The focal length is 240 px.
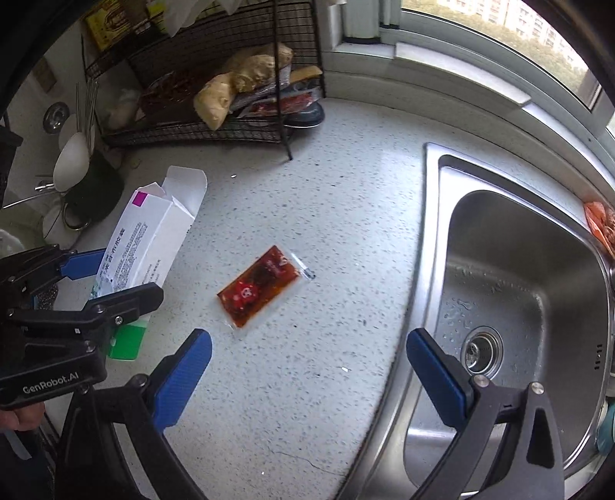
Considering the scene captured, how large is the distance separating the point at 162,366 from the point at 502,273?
47.4 cm

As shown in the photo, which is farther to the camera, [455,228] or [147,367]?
[455,228]

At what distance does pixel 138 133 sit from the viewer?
25.6 cm

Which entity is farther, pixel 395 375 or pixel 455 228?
pixel 455 228

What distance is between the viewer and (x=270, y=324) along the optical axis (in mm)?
176

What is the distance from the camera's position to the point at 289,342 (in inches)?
6.68

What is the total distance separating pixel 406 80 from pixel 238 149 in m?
0.23

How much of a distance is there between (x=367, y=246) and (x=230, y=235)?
0.12 metres

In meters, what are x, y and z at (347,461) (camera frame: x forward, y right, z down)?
(0.130, 0.031, 0.154)

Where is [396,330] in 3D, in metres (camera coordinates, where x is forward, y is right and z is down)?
(0.167, 0.069, 0.053)

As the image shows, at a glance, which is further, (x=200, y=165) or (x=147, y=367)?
(x=200, y=165)

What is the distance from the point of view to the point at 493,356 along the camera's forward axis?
11.96 inches

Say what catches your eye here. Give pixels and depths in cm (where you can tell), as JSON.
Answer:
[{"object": "steel sink", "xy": [511, 308]}, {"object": "speckled white desk", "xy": [315, 184], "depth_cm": 22.0}, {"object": "black wire rack", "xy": [215, 77]}, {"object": "red sauce sachet", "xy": [265, 287], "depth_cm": 18.6}]

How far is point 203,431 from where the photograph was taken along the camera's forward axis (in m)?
0.14

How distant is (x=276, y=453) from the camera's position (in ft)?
0.45

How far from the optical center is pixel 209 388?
0.523 ft

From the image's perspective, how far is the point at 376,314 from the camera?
0.17 meters

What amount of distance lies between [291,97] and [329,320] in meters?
0.23
